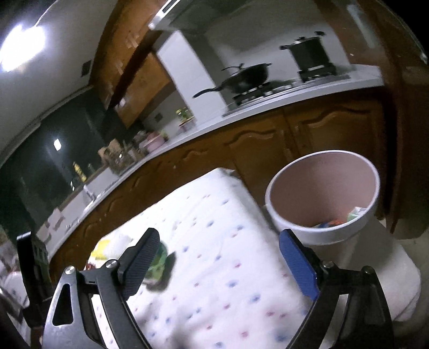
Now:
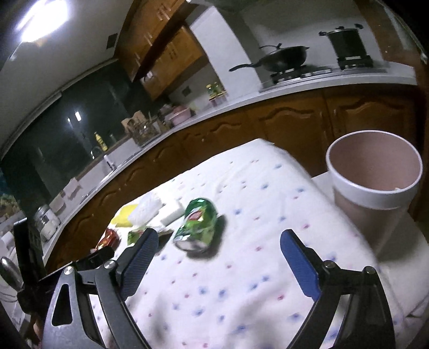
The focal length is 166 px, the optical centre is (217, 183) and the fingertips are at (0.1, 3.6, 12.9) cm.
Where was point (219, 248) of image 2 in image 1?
[168, 282]
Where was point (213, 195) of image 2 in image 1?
[170, 231]
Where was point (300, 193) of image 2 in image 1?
[239, 230]
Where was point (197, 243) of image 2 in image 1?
[149, 278]
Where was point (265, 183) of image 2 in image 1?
[211, 221]
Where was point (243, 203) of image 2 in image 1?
[191, 241]
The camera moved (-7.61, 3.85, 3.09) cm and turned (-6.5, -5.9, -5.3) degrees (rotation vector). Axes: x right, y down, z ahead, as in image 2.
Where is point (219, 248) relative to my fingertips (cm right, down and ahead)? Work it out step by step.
In image 1: (168, 282)
Lens distortion: too large to triangulate
Estimated depth ≈ 23.6 cm
Right of the camera ≈ 0.2 cm
Down from the camera ≈ 9.9 cm
Offset = (right, down, depth) − fingertips = (0.2, 9.9, 23.6) − (0.1, 3.6, 12.9) = (0.1, 6.3, 10.7) cm
Between the fingers? no
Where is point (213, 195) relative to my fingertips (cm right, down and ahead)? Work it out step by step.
In image 1: (170, 231)
Lens distortion: too large to triangulate
Estimated depth ≈ 37.5 cm
Right of the camera ≈ -1.1 cm
Down from the camera ≈ 2.6 cm
Offset = (right, down, depth) − fingertips = (-1.1, 2.6, 37.5) − (0.1, 3.6, 12.9) = (-1.2, -1.0, 24.6) cm
Between the fingers? no
